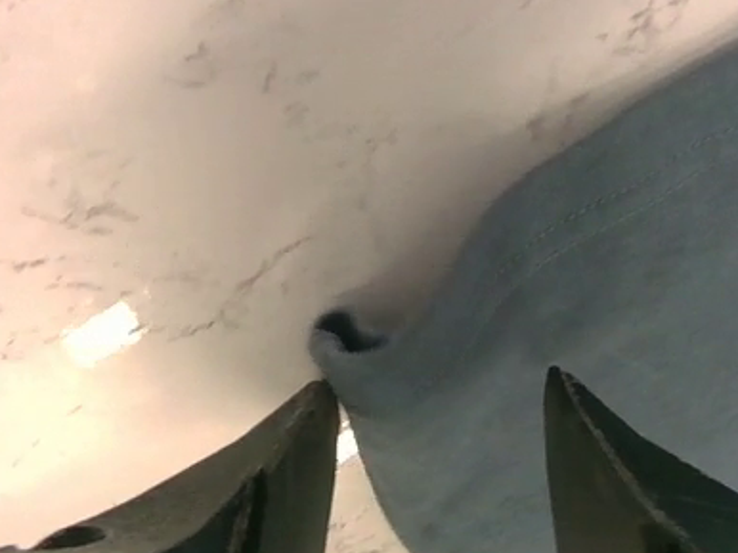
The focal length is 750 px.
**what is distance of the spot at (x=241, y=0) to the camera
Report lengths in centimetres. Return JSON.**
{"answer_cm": 11.5}

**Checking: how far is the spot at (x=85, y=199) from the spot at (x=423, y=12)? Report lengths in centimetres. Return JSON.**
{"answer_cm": 6.2}

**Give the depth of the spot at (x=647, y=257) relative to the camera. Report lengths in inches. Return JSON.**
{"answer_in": 5.8}

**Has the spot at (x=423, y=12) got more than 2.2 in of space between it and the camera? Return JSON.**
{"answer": true}

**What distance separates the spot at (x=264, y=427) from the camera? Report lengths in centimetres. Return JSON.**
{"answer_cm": 11.7}

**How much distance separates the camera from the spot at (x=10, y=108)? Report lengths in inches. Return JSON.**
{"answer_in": 4.6}

